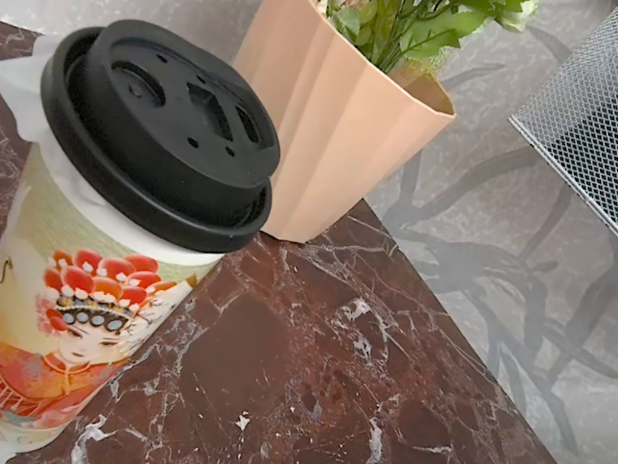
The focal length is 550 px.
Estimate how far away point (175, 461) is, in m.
0.321
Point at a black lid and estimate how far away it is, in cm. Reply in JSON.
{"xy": [162, 126], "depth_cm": 16.7}
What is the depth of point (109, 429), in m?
0.309
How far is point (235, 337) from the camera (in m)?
0.420
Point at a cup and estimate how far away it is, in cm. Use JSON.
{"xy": [145, 194], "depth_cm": 16.1}
